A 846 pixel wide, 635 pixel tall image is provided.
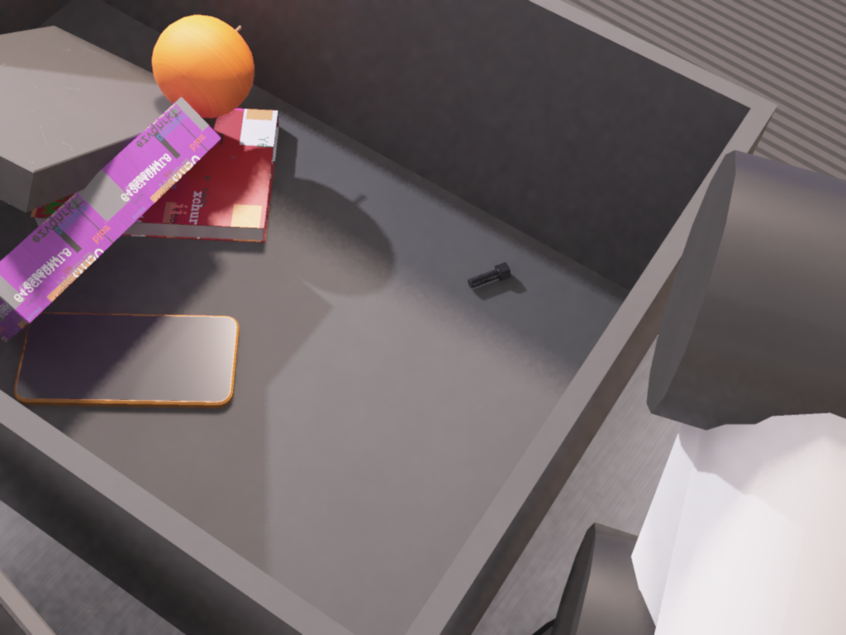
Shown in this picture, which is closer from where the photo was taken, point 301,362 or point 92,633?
point 92,633

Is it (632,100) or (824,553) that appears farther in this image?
(632,100)

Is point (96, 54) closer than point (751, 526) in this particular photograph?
No

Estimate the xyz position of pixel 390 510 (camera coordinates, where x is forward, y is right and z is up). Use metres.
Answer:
(0.688, -0.022, -0.129)

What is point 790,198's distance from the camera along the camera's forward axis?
371mm

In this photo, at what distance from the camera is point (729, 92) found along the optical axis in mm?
607

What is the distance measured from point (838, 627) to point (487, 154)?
474 millimetres

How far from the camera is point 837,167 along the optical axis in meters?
1.863

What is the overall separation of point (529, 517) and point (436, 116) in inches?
13.39

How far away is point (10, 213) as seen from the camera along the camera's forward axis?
0.794 meters

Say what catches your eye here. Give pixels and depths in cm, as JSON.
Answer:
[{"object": "box", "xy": [66, 113], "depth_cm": 69.6}, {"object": "bolt", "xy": [491, 275], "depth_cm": 78.0}]

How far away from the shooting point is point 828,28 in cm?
205.3

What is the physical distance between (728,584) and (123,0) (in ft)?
2.431

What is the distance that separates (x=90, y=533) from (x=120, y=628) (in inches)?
4.33

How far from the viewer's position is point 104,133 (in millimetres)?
690

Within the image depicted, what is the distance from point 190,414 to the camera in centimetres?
71.5

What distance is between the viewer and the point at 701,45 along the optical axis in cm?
200.7

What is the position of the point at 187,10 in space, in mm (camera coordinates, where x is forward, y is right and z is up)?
(854, -194, 254)
